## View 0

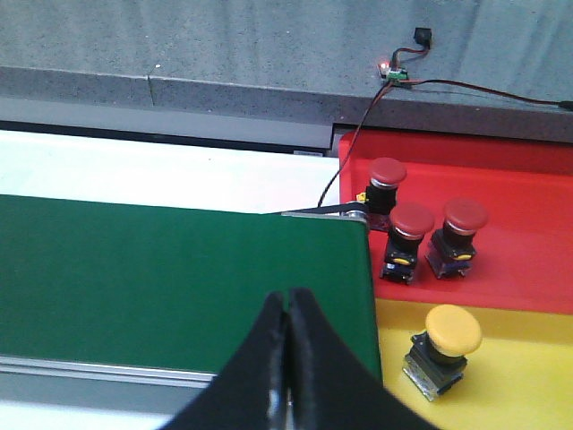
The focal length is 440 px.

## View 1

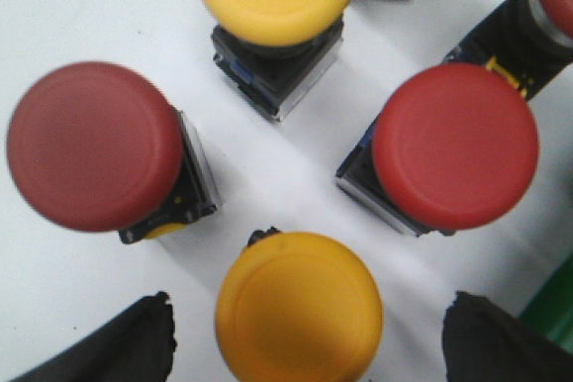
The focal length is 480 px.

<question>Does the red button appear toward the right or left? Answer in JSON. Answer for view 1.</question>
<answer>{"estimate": "left"}</answer>
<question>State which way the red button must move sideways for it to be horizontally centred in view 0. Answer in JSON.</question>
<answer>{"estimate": "left"}</answer>
